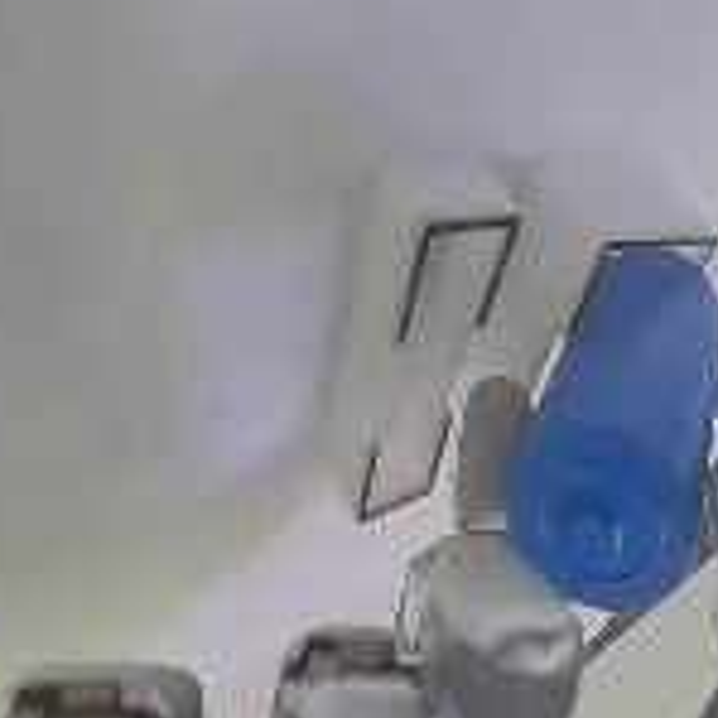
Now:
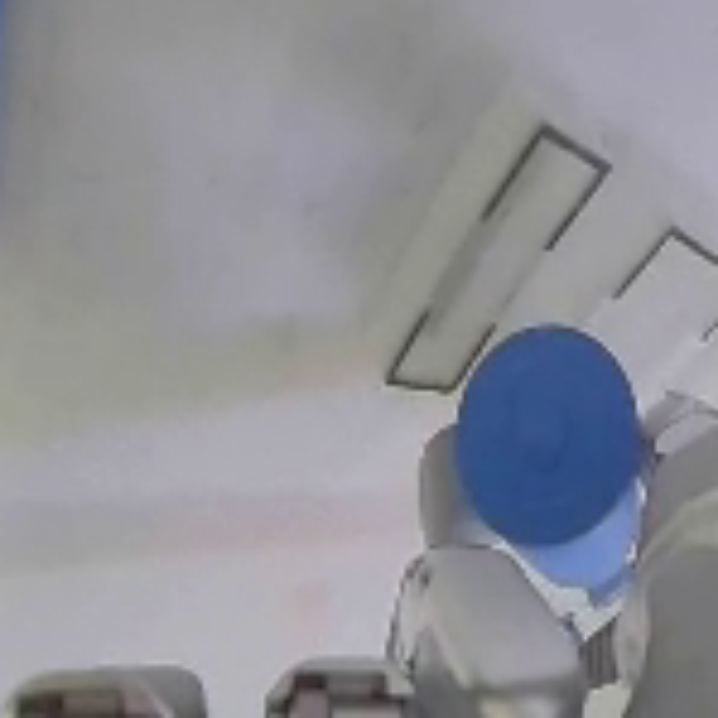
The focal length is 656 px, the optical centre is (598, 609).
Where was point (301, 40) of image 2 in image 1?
[138, 284]
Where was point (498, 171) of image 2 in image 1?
[400, 282]
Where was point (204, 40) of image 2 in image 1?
[42, 349]
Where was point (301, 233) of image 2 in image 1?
[222, 437]
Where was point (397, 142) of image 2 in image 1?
[283, 305]
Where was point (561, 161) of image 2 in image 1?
[463, 242]
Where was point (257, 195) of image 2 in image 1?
[164, 433]
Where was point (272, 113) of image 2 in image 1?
[142, 362]
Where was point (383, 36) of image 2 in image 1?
[222, 224]
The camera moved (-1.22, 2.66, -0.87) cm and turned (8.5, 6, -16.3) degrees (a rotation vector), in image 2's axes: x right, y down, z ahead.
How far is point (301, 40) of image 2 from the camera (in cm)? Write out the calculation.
Match in image 1: (138, 284)
Lens distortion: too large to triangulate
Depth ≈ 7.6 cm
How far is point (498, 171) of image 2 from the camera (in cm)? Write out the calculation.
Match in image 1: (400, 282)
Lens distortion: too large to triangulate
Depth ≈ 10.1 cm
